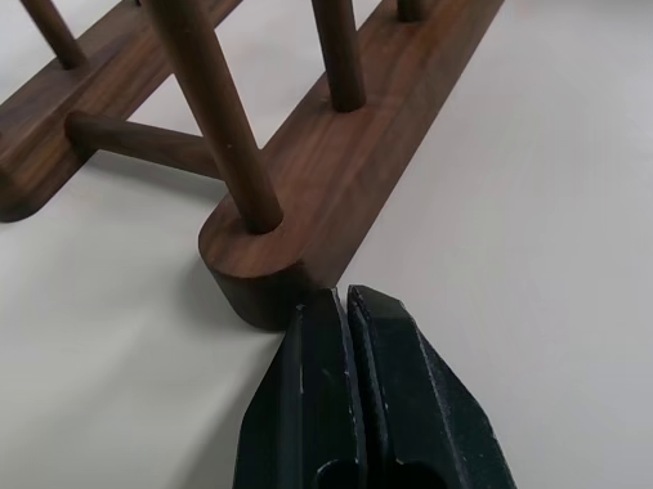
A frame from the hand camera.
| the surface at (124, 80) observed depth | 16.5 cm. |
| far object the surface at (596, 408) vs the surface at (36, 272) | The surface at (36, 272). |
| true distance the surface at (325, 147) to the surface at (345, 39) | 2.2 cm. |
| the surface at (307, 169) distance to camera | 10.7 cm. |
